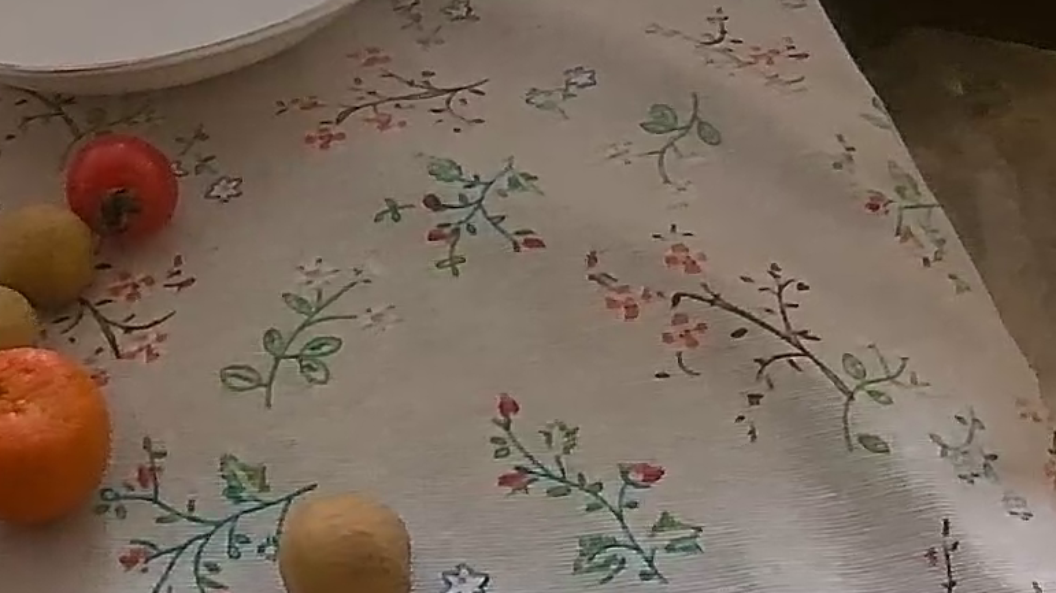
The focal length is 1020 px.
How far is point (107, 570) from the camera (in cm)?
20.5
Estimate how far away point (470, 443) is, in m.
0.223
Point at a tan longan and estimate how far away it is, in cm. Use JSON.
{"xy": [345, 566], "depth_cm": 18.4}
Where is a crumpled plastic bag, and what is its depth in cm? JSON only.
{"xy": [1042, 184], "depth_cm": 61.3}
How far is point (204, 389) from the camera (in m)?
0.231
